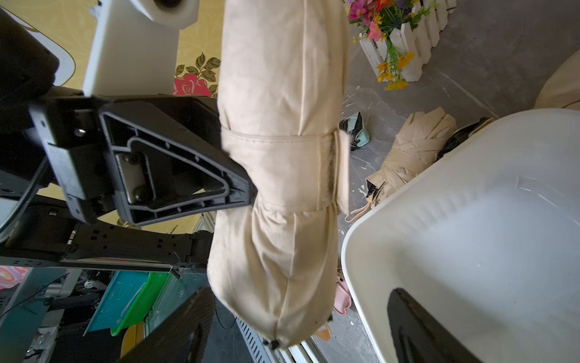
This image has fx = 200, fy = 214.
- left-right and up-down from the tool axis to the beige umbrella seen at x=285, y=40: left 5 mm and up 98 mm
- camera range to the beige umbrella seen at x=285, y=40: 79 mm
